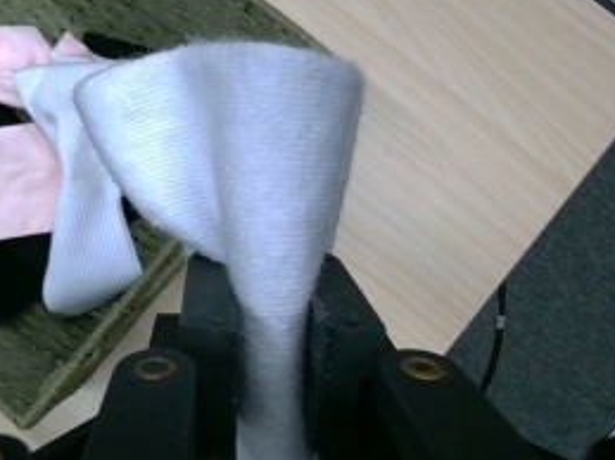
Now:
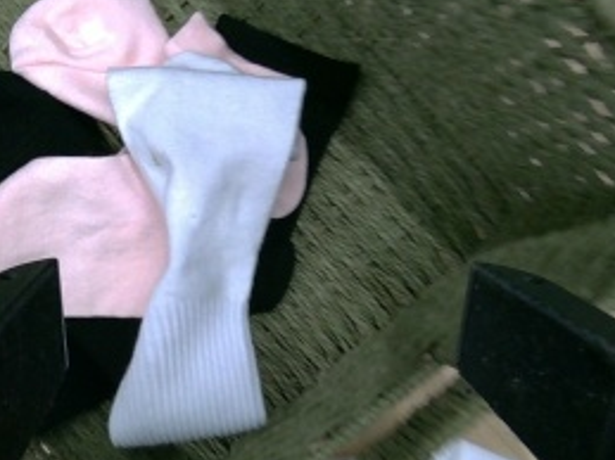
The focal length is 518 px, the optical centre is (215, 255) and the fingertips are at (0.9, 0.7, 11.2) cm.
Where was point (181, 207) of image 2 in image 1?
[65, 141]
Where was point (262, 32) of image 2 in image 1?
[113, 39]
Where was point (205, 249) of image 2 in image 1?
[85, 165]
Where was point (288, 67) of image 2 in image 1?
[128, 56]
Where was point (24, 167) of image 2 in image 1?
out of view
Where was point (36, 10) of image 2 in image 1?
out of view
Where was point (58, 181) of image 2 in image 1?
out of view
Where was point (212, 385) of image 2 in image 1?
[104, 253]
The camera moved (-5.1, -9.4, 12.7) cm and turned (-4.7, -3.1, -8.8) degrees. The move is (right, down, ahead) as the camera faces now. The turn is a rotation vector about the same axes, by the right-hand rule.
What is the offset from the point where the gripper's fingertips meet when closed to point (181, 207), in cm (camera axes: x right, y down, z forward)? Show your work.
Match in image 1: (65, 141)
Lens distortion: small
Corrected for the turn = (65, 141) rotated by (4.7, 3.1, 8.8) degrees = (114, 78)
Shift in y = 78 − 207 = -129 px
Pixels from centre = 78 − 255 = -177 px
Depth = (focal length × move down − pixels from centre × move ahead) / shift = (518 × (-9.4) − (-177) × 12.7) / (-129) = (-4869.2 − (-2247.9)) / (-129) = -2621.3 / (-129) = 20.3 cm
Right of the camera = (x − centre x) × depth / focal length = (181 − 215) × 20.3 / 518 = -1.3 cm
Down from the camera = (y − centre y) × depth / focal length = (207 − 255) × 20.3 / 518 = -1.9 cm
Offset = (right, down, depth) − fingertips = (-1.3, -1.9, 20.3) − (0.9, 0.7, 11.2) = (-2.2, -2.6, 9.1) cm
Would closing now pinch that exact spot? no
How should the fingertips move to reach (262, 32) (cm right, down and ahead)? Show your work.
Match in image 1: (113, 39)
Lens distortion: small
Corrected for the turn = (113, 39) rotated by (4.7, 3.1, 8.8) degrees = (177, -22)
Shift in x = 177 − 262 = -85 px
Pixels from centre = 177 − 215 = -38 px
Depth = (focal length × move right − pixels from centre × move ahead) / shift = (518 × (-5.1) − (-38) × 12.7) / (-85) = (-2641.8 − (-482.6)) / (-85) = -2159.2 / (-85) = 25.4 cm
Right of the camera ≈ 2.3 cm
Down from the camera ≈ -11.1 cm
Offset = (right, down, depth) − fingertips = (2.3, -11.1, 25.4) − (0.9, 0.7, 11.2) = (1.4, -11.8, 14.2) cm
Would closing now pinch that exact spot? no
